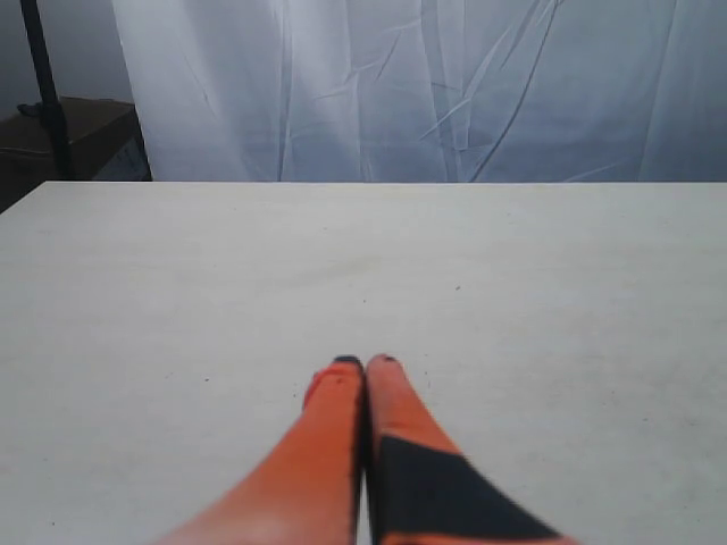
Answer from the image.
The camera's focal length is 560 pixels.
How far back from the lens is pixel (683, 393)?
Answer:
14.8 inches.
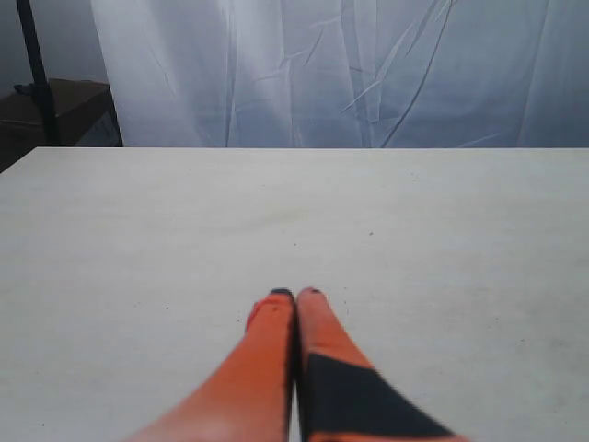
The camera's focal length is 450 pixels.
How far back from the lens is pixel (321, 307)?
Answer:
4.2 inches.
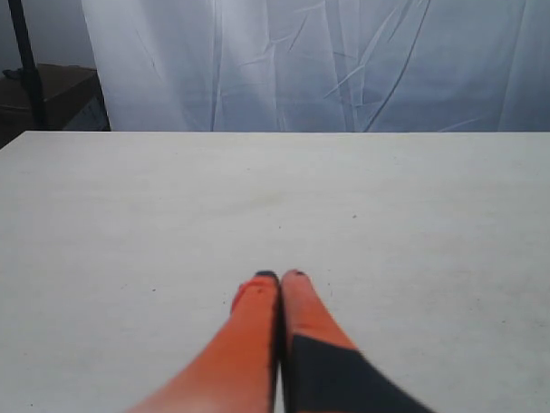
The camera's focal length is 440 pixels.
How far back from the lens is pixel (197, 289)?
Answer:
15.6 inches.
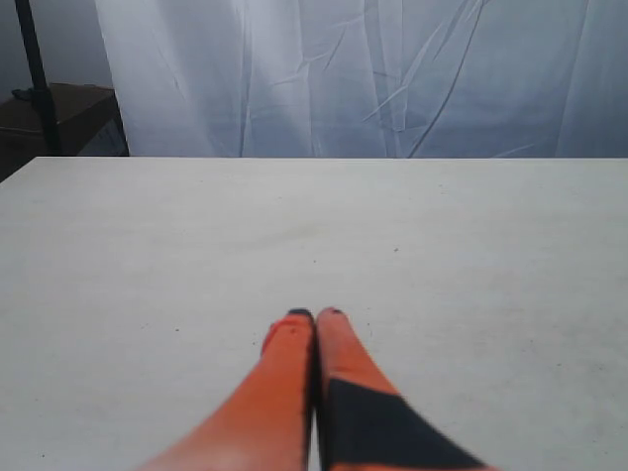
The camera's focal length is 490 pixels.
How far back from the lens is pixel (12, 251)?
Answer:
19.3 inches.
